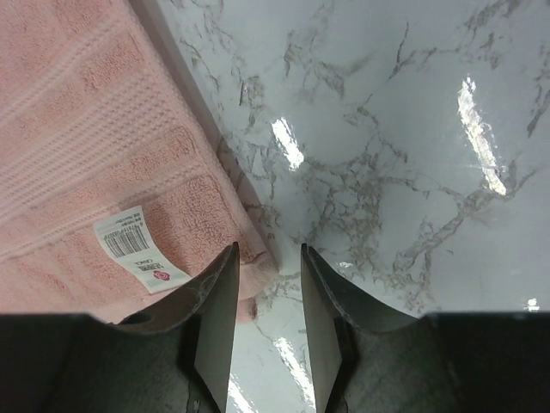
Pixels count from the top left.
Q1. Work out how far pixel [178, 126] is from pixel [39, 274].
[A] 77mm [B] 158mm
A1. B

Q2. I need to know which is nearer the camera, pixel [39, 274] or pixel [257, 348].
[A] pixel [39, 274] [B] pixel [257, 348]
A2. B

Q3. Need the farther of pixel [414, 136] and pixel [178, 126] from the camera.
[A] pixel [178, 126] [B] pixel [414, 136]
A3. A

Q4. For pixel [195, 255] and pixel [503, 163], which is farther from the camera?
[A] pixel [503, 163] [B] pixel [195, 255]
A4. B

